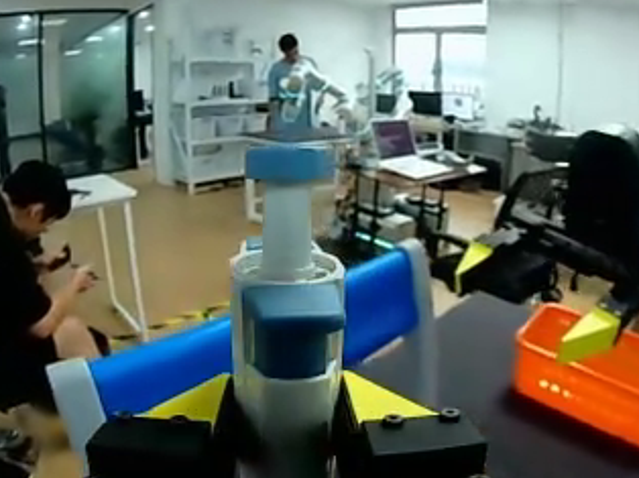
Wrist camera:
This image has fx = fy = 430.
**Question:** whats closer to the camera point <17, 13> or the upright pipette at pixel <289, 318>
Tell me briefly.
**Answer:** The upright pipette at pixel <289, 318>, it seems.

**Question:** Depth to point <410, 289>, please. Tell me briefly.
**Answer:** About 356 mm.

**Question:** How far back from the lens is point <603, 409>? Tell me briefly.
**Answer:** The camera is 459 mm from point <603, 409>.

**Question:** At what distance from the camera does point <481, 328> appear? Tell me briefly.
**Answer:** The camera is 733 mm from point <481, 328>.

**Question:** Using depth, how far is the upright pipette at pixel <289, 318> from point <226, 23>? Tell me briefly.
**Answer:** Close to 5128 mm.

